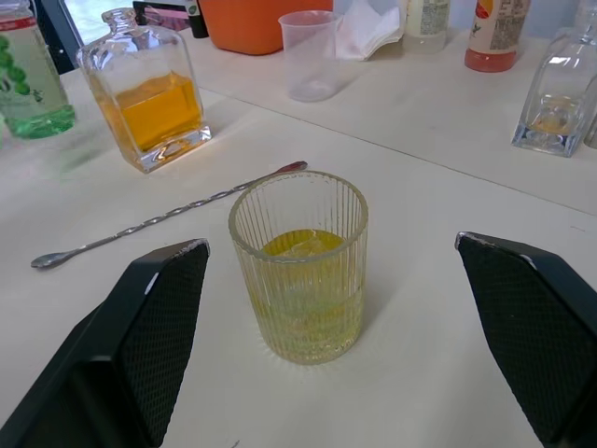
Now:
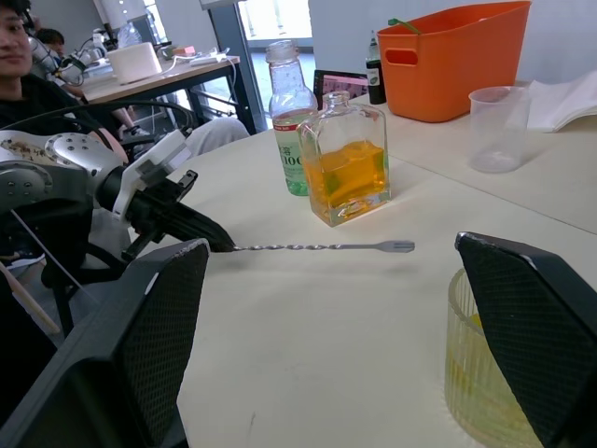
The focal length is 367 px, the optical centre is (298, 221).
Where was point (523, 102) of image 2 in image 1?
[331, 26]
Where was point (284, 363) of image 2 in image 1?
hidden
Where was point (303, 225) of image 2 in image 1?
[115, 176]
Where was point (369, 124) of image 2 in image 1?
[170, 51]
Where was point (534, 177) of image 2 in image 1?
[348, 104]
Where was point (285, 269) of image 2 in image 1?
[93, 229]
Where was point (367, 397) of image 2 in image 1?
hidden
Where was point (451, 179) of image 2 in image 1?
[274, 111]
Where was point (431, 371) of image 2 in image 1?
[251, 305]
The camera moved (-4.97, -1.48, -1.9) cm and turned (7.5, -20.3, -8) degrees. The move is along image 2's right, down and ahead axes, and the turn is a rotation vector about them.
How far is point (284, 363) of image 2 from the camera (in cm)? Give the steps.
In image 1: hidden, so can't triangulate
Estimated depth ≈ 29.1 cm
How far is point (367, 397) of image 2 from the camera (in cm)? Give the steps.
In image 1: hidden, so can't triangulate
Estimated depth ≈ 25.6 cm
